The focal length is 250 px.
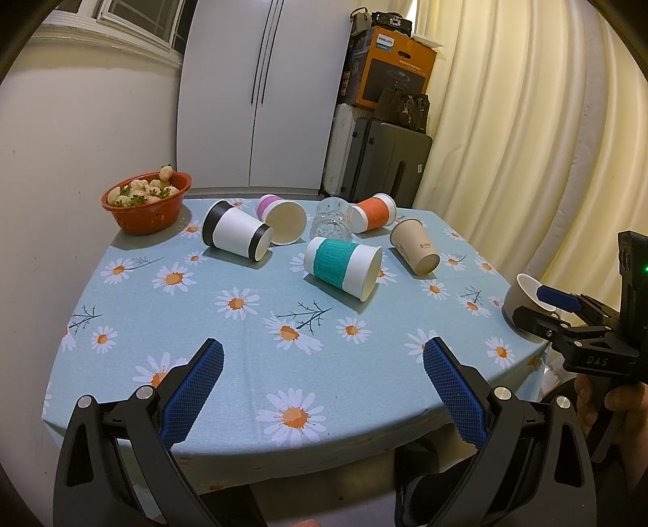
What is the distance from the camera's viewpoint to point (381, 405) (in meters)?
0.220

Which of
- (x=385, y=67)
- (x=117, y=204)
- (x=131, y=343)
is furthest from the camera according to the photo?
(x=385, y=67)

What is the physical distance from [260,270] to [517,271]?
1.017 meters

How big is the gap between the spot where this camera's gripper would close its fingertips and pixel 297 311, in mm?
178

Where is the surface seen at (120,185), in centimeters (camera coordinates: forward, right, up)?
(34.6, -40.1, 16.8)

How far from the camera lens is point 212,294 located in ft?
0.977

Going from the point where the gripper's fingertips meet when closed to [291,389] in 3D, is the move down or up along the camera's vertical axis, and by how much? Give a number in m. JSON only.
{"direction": "down", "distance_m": 0.079}

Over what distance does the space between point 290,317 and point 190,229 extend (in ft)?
0.870

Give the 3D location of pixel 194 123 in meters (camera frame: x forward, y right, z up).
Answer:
(1.205, -0.815, 0.917)

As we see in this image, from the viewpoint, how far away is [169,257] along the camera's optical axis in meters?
0.334

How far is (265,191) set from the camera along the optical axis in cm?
165.2

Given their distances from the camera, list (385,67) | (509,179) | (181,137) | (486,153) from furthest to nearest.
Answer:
(181,137), (385,67), (486,153), (509,179)

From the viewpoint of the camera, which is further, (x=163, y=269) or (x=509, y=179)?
(x=509, y=179)

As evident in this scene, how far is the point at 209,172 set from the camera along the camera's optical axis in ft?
4.732

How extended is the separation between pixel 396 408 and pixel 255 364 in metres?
0.150

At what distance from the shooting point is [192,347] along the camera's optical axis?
23.1 centimetres

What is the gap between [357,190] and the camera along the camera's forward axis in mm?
1362

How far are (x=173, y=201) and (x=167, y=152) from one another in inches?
48.76

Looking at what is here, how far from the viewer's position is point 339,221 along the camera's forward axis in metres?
0.393

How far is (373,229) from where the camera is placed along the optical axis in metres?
0.498

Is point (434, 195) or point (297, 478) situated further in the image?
point (434, 195)

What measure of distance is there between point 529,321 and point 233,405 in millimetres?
425

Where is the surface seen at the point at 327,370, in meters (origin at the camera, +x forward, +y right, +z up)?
(0.245, 0.002, -0.103)

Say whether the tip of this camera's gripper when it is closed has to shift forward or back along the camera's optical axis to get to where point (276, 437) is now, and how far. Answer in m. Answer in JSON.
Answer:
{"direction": "forward", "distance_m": 0.047}

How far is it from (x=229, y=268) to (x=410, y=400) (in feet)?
0.956

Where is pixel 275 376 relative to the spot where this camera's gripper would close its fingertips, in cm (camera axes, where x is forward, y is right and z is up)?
(9.7, -4.9, -6.9)
